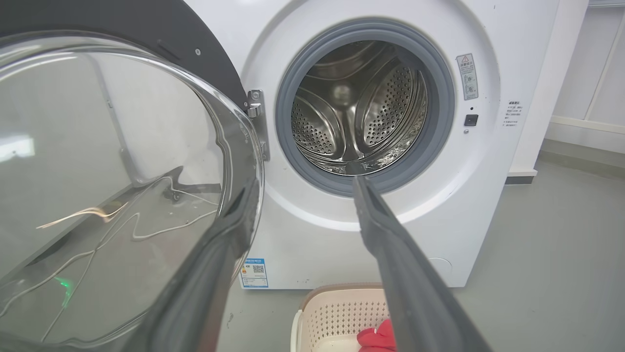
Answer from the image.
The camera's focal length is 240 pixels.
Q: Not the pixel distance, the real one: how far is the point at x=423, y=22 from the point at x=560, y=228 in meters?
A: 1.002
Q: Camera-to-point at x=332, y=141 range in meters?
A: 0.859
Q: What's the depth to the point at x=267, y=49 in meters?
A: 0.415
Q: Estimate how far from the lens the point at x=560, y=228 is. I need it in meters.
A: 0.858
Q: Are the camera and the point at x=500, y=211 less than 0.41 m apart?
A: No.
